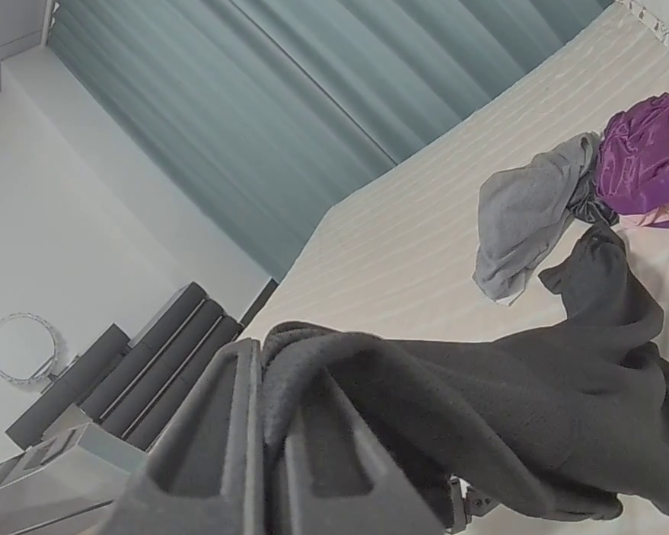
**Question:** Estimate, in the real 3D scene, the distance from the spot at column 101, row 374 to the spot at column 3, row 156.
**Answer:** Close to 1.88 meters.

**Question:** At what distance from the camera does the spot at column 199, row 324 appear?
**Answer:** The camera is 2.85 meters from the spot at column 199, row 324.

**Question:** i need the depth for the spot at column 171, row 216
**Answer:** It's 2.85 meters away.

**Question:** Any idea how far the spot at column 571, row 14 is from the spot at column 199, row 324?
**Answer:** 2.85 meters or so.

